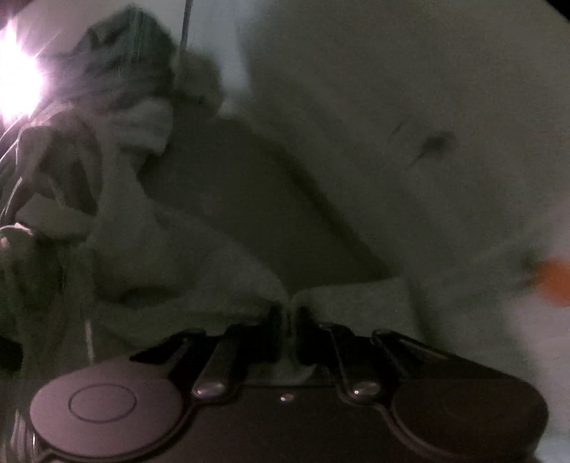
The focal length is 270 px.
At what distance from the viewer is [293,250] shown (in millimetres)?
261

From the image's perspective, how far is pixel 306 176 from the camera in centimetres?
32.5

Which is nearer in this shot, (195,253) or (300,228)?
(195,253)

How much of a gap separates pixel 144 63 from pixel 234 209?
29.4cm

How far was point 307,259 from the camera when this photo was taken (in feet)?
0.85

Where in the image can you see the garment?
(356,292)

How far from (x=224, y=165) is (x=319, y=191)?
128 millimetres

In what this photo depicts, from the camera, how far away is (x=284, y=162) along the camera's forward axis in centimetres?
35.2

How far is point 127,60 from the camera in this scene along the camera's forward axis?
27.1 cm

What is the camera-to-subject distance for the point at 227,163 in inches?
12.96

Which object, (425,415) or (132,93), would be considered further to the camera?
(132,93)

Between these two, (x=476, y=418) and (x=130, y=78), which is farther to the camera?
(x=130, y=78)

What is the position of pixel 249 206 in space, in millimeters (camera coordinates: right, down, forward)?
(-47, -45, 287)

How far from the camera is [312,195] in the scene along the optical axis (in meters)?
0.32

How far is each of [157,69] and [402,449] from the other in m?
0.47

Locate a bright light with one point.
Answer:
[14,78]

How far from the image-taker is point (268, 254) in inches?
9.96

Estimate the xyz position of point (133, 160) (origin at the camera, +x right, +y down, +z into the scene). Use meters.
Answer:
(-0.206, -0.113, 0.287)

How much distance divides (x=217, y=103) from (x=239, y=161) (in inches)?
7.66
